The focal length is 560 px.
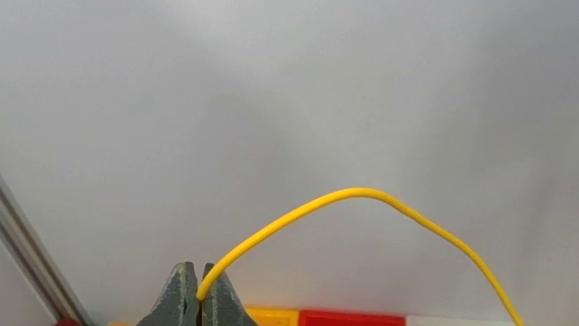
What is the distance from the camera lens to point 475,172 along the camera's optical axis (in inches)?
20.33

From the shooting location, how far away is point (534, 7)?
0.423 m

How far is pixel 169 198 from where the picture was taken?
23.05 inches

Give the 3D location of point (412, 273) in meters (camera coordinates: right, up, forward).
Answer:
(0.128, -0.119, 0.610)

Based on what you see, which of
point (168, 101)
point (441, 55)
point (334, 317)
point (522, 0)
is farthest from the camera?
point (334, 317)

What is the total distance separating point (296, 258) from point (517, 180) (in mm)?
235

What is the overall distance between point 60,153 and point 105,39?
15.7 cm

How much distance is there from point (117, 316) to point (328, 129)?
0.447m

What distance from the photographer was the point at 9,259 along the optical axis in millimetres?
650

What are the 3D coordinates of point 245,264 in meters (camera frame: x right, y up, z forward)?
(-0.052, -0.119, 0.641)

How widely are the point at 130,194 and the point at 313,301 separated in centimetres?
25.2

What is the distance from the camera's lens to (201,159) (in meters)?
0.546

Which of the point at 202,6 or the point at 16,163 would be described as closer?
the point at 202,6

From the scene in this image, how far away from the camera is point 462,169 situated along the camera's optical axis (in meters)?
0.517

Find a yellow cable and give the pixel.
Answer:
[369, 193]

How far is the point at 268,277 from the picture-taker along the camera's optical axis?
0.649 m

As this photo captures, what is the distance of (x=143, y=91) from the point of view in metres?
0.503

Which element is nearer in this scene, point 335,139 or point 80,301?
point 335,139
